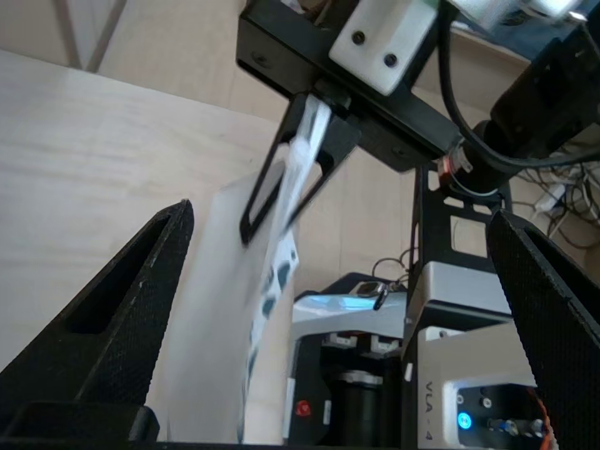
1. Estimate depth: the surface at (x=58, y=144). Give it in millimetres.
approx. 283 millimetres
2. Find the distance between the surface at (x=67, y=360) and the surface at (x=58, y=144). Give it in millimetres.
approx. 260 millimetres
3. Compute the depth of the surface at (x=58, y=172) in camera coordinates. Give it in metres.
approx. 0.276 metres
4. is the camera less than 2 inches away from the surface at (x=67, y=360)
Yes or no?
no
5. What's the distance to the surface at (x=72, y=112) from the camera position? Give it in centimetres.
approx. 29.4 centimetres
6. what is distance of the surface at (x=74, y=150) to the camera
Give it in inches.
approx. 11.2 inches
